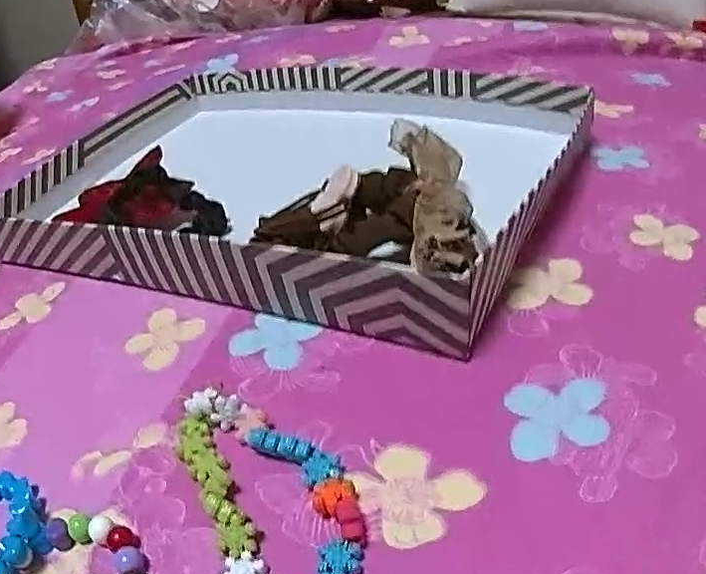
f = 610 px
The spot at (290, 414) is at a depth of 211 millimetres.
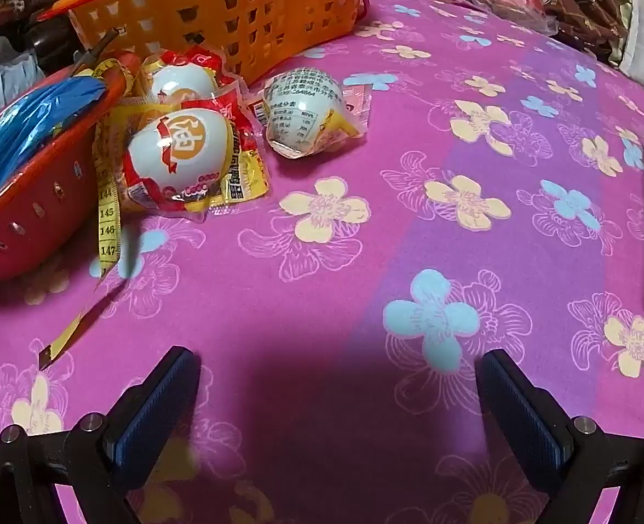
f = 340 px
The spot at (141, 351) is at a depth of 117 millimetres.
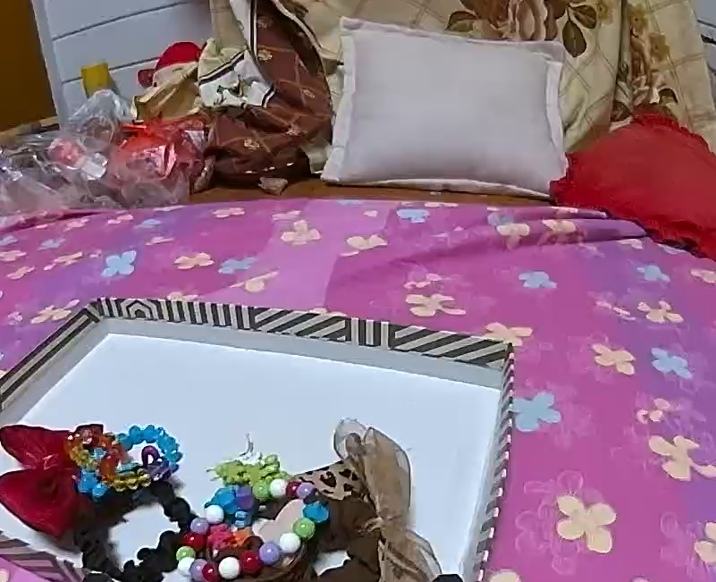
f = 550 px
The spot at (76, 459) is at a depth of 268 millimetres.
